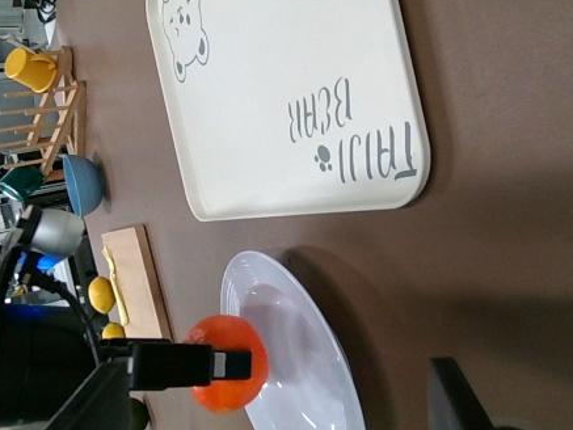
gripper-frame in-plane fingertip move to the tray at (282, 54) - left 1.0 cm and up 12.9 cm
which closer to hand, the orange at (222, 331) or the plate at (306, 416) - the orange
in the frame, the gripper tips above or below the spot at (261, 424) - above
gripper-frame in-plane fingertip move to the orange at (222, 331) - left 6.0 cm and down 8.7 cm
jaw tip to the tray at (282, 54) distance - 26.4 cm
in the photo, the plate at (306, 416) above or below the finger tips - below
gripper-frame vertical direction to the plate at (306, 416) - down
